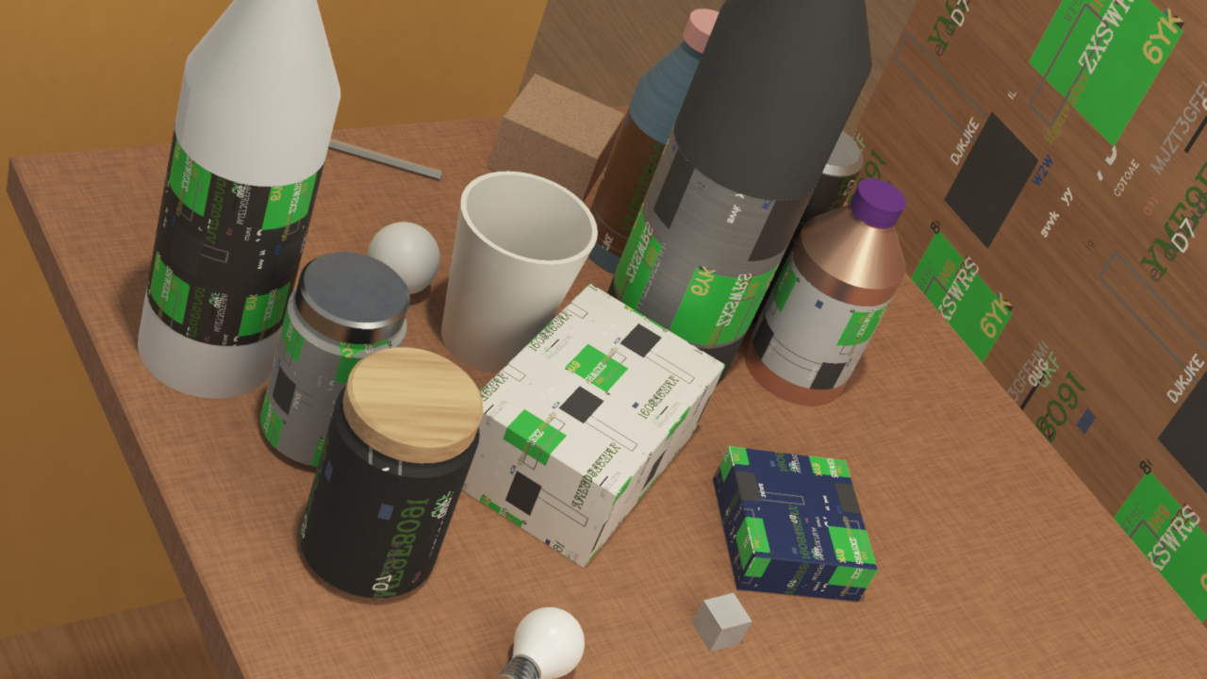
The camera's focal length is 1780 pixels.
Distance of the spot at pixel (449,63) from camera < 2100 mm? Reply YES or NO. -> YES
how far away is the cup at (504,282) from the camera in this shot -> 988 mm
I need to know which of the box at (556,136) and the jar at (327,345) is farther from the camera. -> the box
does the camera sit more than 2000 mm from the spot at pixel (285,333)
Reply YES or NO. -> NO
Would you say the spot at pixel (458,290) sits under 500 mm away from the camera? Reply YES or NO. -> NO
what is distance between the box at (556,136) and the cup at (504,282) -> 203 mm
